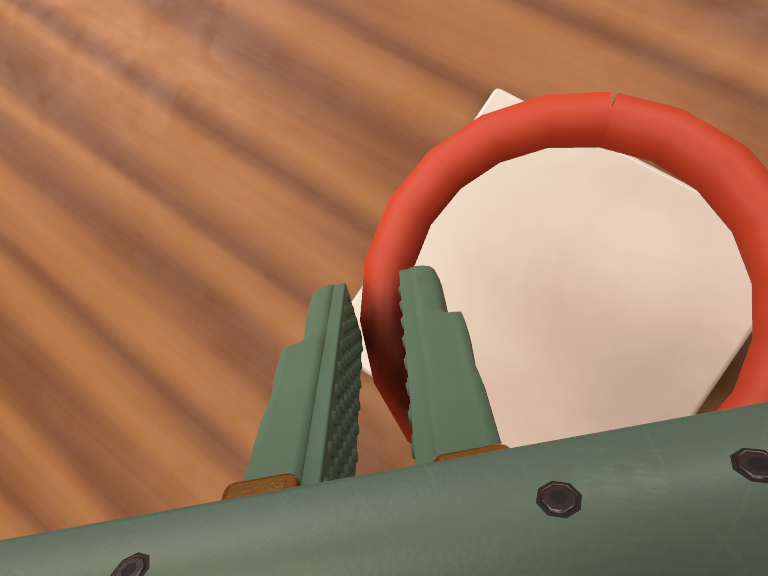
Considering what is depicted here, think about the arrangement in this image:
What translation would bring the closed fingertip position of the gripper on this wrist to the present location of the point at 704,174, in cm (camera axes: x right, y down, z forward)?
(8.9, -3.6, -1.2)

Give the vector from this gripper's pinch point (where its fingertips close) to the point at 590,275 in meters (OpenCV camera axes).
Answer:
(0.098, -0.011, 0.088)

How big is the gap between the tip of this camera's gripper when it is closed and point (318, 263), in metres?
0.134

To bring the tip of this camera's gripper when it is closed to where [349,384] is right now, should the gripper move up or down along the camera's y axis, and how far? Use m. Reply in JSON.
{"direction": "down", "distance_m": 0.018}

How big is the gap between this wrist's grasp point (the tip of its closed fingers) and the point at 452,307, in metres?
0.106

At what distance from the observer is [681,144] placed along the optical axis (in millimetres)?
141

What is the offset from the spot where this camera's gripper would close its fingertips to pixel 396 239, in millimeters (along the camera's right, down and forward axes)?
(5, -19, 1)

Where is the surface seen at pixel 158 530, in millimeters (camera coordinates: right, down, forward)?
(-29, 31, 65)

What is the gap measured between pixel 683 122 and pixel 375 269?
0.310 ft

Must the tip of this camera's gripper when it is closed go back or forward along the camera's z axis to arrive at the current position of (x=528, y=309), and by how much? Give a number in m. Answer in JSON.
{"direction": "forward", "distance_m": 0.092}

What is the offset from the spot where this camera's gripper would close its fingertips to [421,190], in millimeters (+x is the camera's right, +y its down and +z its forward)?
(12, -34, 2)

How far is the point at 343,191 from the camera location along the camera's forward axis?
28.3cm

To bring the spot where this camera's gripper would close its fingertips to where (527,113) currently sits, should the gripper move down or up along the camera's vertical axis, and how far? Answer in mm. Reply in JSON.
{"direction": "up", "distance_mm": 56}

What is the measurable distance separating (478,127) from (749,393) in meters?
0.101

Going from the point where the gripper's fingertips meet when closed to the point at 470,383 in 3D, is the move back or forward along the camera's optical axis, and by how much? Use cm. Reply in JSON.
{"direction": "back", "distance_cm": 5.7}

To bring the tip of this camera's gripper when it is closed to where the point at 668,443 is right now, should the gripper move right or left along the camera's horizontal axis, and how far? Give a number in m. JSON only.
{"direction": "right", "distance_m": 0.034}

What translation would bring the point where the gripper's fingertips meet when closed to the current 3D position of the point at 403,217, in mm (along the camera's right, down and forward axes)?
(7, -26, 2)

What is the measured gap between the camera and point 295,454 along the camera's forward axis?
3.51 inches

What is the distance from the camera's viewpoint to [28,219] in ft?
1.082
